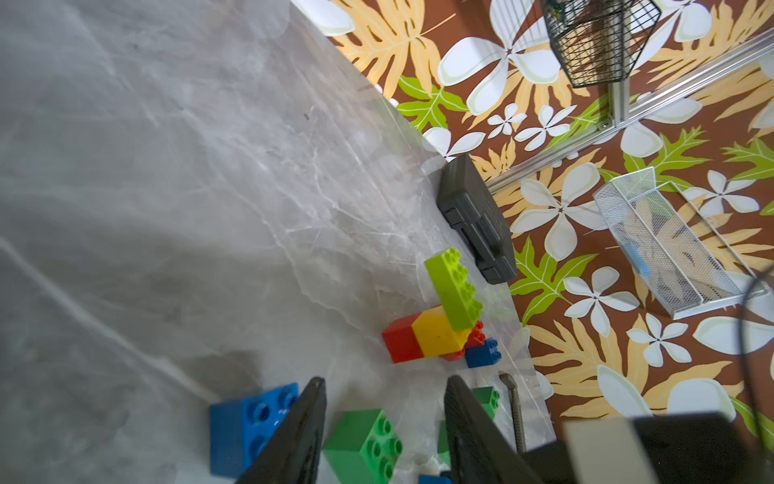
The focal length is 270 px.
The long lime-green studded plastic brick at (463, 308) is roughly 3 cm across.
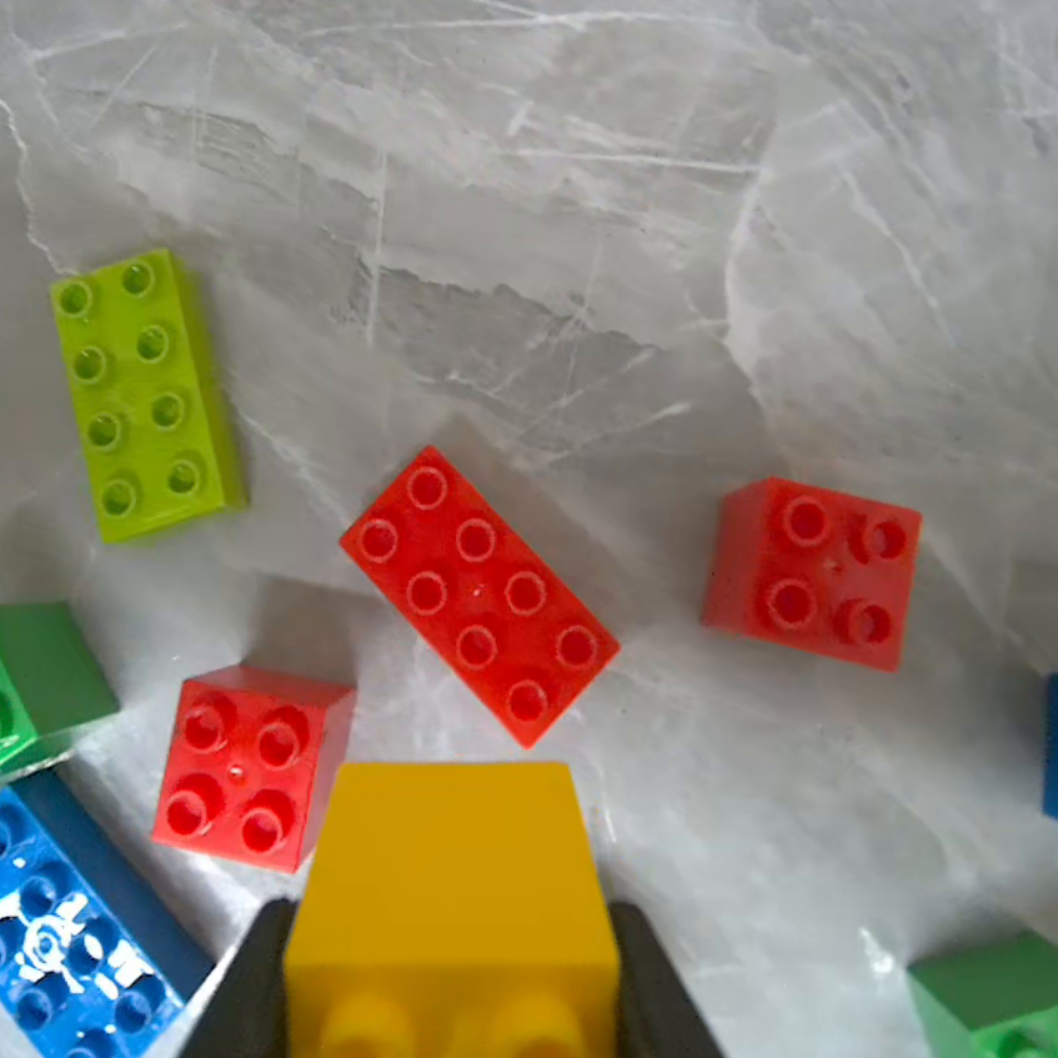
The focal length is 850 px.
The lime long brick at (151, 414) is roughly 4 cm across.
